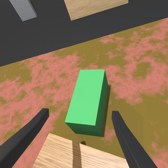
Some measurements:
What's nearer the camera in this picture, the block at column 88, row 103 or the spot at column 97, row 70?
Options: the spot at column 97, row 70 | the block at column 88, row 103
the block at column 88, row 103
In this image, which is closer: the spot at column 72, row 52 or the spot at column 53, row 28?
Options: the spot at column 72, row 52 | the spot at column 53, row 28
the spot at column 72, row 52
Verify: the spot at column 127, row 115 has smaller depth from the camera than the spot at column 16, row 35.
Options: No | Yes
Yes
